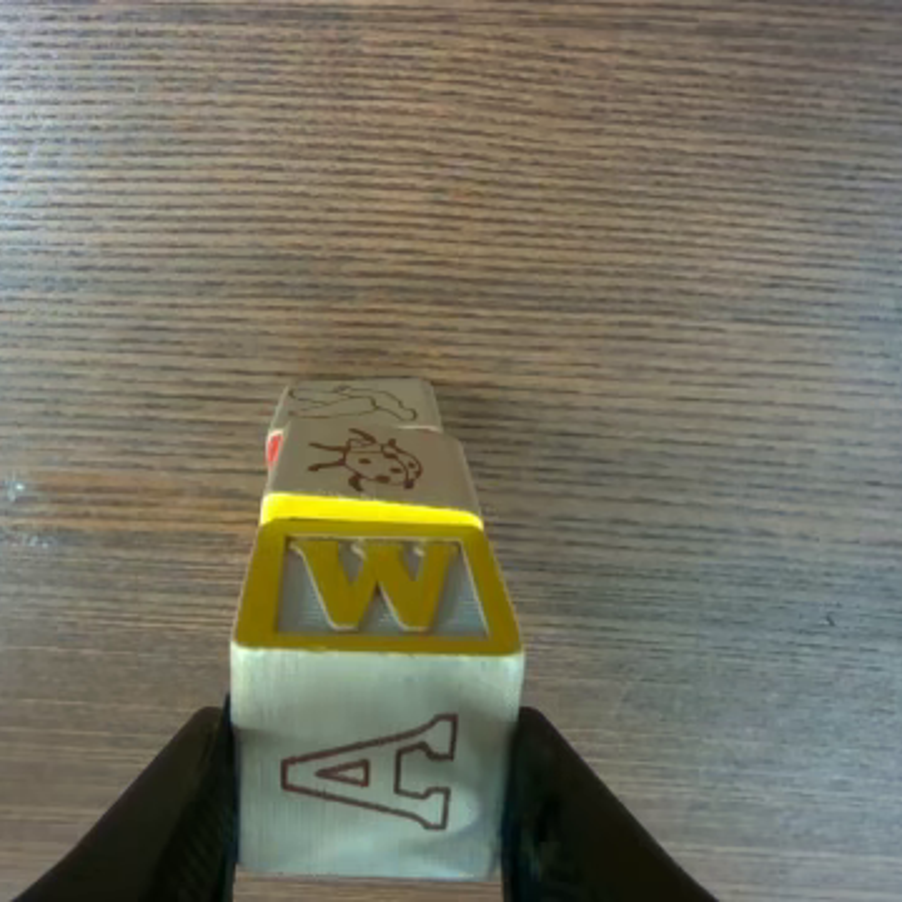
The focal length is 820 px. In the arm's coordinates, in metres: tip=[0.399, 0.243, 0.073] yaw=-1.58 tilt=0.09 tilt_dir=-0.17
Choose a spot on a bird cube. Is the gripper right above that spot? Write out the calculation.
Bird cube: at (347, 402)
Where the gripper would land: (369, 746)
Offset right in the picture ≈ -0.003 m
Offset up in the picture ≈ 0.022 m
Picture right, in the arm's axes = (cos(yaw), sin(yaw)) = (cos(-1.58), sin(-1.58)) = (-0.009, -1.000)
Picture up, in the arm's axes = (-sin(yaw), cos(yaw)) = (1.000, -0.009)
Move = offset right · picture right + offset up · picture up = -0.003 · (-0.009, -1.000) + 0.022 · (1.000, -0.009) = (0.022, 0.003) m
New position = tip + move = (0.399, 0.243) + (0.022, 0.003) = (0.421, 0.246) m
Distance to move = √(0.022² + 0.003²) = 0.022 m
Lined up (within 0.02 m)? 0.022 ≥ 0.02, so no
